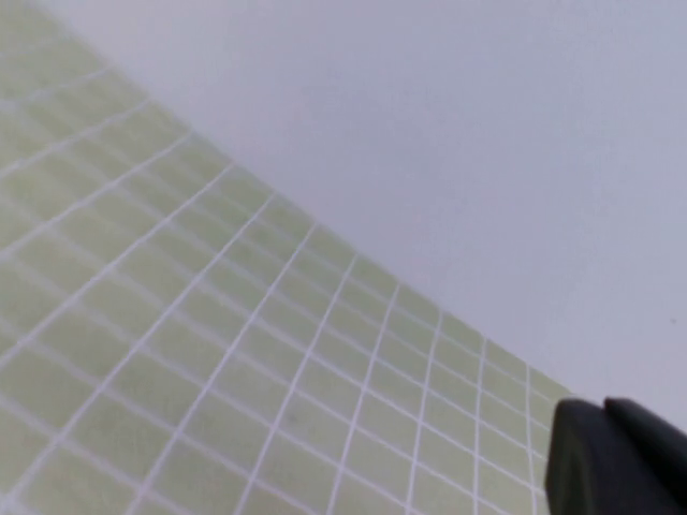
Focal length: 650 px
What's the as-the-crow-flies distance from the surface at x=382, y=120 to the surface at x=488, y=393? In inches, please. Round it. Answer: 10
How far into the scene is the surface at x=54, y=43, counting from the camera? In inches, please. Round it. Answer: 21
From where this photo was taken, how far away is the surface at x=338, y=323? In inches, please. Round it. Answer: 20
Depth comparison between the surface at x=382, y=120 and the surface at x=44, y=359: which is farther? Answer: surface at x=382, y=120
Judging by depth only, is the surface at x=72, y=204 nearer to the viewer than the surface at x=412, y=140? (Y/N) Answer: Y
